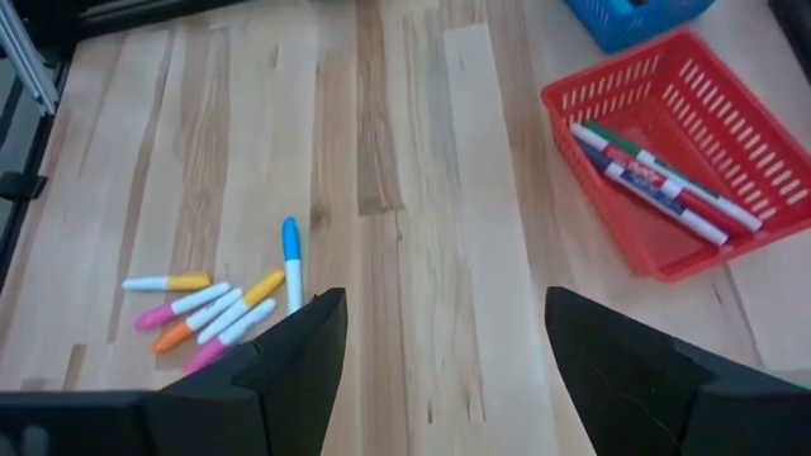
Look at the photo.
[request] Give the along-axis distance from the fingertip plane to the blue cap at pixel (292, 247). (Unit: mm) Roughly is fine. Return JSON.
[reply] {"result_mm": 213}
[request] Give the along-axis distance from the fingertip plane to the orange cap at pixel (179, 331). (Unit: mm) Roughly is fine. Return JSON.
[reply] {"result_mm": 185}
[request] how do i move the hand so it points straight at the orange cap at pixel (179, 331), left/right and up/down
(Unit: mm) Roughly is fine. Return JSON. Use signs: + is right and down.
[reply] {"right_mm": -195, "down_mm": 138}
[request] Which way is the blue cap at pixel (292, 247) from the gripper, left or right? Return JSON.
[reply] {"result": "left"}
